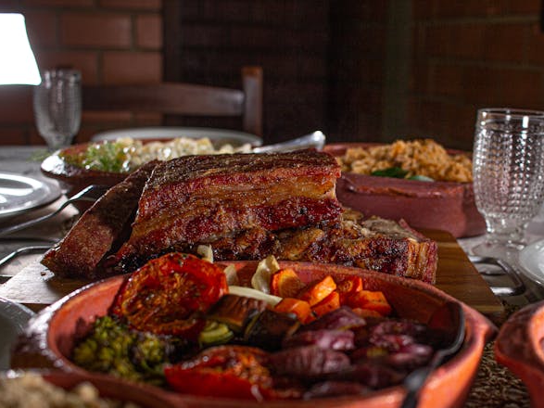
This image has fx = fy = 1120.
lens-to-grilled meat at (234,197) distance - 101.5 cm
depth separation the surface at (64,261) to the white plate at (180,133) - 87.7 cm
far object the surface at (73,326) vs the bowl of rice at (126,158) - the bowl of rice at (126,158)
